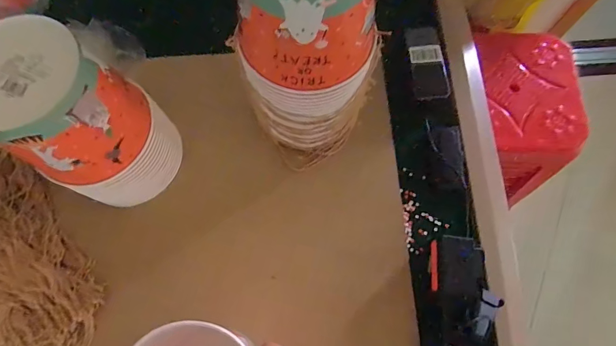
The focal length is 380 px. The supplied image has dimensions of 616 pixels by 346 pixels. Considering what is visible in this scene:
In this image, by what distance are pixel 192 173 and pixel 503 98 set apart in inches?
27.03

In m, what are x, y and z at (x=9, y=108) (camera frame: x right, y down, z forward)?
(-0.291, -0.063, 0.366)

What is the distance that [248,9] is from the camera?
35.5cm

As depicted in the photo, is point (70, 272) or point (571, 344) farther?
point (571, 344)

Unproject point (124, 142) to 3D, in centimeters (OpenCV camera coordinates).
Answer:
(-21.8, -3.7, 44.8)

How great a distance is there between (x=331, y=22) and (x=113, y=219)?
1.466 ft

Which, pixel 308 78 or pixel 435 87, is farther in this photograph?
pixel 435 87

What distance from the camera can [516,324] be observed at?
1.690ft

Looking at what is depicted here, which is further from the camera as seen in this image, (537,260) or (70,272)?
(537,260)

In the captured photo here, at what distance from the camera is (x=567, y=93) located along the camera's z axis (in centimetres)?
81.6

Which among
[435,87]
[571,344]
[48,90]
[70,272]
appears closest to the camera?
[48,90]

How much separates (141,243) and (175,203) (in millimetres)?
78

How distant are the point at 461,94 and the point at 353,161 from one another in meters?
0.225

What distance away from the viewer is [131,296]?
0.561 m

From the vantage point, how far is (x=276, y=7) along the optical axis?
1.081 feet

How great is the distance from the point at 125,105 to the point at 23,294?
30.0 centimetres

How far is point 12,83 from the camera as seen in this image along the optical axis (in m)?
0.371

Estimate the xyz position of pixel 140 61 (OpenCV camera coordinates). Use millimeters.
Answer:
(-263, -175, 591)

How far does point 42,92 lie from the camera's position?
36.7 cm

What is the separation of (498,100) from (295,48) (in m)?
0.651

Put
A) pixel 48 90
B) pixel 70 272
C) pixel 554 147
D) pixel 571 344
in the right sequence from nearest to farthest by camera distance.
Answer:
pixel 48 90 → pixel 70 272 → pixel 554 147 → pixel 571 344

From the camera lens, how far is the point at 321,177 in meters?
0.605

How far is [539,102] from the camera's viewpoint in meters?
0.825
